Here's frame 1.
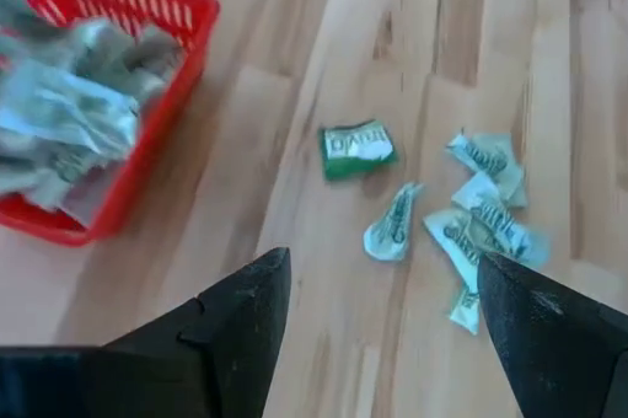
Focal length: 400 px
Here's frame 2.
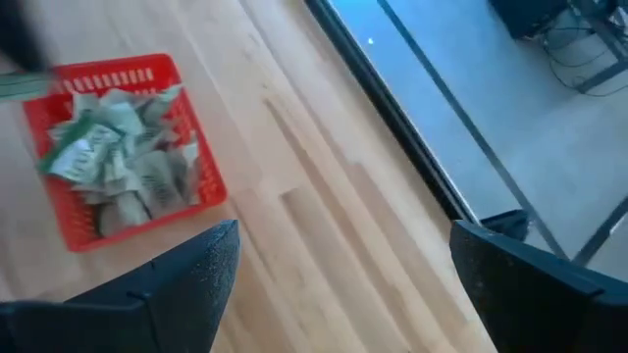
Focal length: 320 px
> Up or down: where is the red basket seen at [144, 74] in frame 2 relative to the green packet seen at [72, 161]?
Up
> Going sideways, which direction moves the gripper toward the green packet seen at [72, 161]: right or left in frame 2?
Left
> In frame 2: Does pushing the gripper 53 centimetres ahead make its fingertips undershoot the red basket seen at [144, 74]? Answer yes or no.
No
